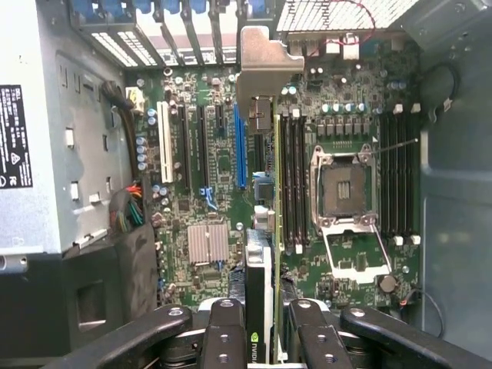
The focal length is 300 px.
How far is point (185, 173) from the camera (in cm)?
33.8
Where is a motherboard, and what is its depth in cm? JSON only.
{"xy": [346, 113], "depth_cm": 34.0}
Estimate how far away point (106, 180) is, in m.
0.28
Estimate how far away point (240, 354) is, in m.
0.08
